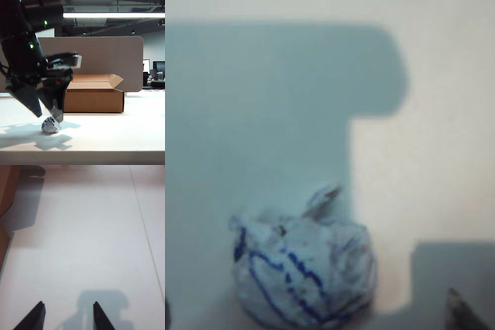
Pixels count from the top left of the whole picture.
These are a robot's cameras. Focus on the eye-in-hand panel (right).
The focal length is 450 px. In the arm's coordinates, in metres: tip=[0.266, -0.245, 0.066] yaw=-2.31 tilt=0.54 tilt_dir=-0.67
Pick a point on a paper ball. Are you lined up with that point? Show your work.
Paper ball: at (303, 272)
Going straight down, the gripper lands at: (309, 295)
Gap right in the image ≈ -0.002 m
Gap up in the image ≈ 0.005 m
Image right, in the arm's axes = (cos(yaw), sin(yaw)) = (cos(-2.31), sin(-2.31)) = (-0.674, -0.739)
Image up, in the arm's axes = (-sin(yaw), cos(yaw)) = (0.739, -0.674)
Move = gap right * image right + gap up * image up = -0.002 * (-0.674, -0.739) + 0.005 * (0.739, -0.674) = (0.005, -0.002) m
Goal = tip + move = (0.266, -0.245) + (0.005, -0.002) = (0.271, -0.247) m
Length of the move = sqrt(0.005^2 + (-0.002)^2) = 0.005 m
Lined up (within 0.02 m)? 0.005 < 0.02, so yes
